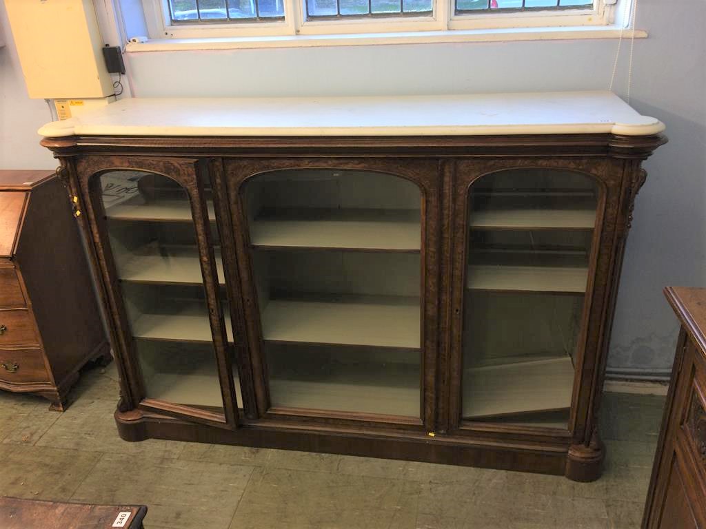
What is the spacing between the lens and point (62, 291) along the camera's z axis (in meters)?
2.42

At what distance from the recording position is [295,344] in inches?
81.4

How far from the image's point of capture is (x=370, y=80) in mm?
2100

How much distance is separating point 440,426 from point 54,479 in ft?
4.78

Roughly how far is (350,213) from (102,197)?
33.1 inches

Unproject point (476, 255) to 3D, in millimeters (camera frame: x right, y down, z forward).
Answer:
(395, -28, 1798)

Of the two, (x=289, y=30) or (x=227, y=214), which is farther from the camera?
(x=289, y=30)

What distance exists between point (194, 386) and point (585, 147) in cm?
168

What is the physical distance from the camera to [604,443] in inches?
84.2

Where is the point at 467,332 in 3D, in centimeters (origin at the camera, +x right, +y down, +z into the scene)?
(39, 23, 189)

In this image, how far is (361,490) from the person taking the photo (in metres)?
2.00

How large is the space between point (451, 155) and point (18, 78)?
187 centimetres

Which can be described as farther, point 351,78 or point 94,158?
point 351,78

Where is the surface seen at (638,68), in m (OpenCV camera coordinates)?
(0.99, -0.68, 1.94)

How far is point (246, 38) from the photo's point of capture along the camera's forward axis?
218 centimetres

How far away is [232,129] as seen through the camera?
64.4 inches

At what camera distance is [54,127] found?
1.71 m

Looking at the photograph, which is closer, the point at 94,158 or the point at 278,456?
the point at 94,158

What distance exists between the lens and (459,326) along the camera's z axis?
184 centimetres

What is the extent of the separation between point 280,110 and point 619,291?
4.99 feet

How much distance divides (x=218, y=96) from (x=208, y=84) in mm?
58
